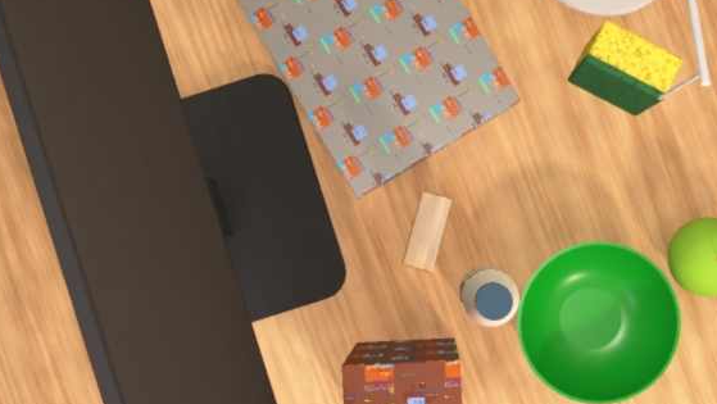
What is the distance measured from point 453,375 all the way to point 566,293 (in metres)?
0.20

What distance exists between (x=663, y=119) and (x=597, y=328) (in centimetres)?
20.6

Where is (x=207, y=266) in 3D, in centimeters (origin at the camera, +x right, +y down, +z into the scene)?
(-11.2, 4.8, 74.7)

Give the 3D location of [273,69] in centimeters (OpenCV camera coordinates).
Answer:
(-8.0, -12.5, 95.0)

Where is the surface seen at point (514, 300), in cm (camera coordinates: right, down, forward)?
(13.0, 8.2, 81.9)

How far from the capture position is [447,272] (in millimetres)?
933

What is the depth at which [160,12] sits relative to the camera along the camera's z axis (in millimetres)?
959

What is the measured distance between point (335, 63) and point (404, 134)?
91 mm

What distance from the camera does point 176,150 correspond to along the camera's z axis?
0.77 m

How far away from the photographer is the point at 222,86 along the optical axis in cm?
94.4

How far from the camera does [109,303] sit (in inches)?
20.07

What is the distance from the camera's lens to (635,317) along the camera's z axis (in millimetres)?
912

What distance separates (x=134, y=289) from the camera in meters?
0.56

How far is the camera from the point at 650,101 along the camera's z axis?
2.479 ft

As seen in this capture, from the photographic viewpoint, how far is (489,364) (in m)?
0.93
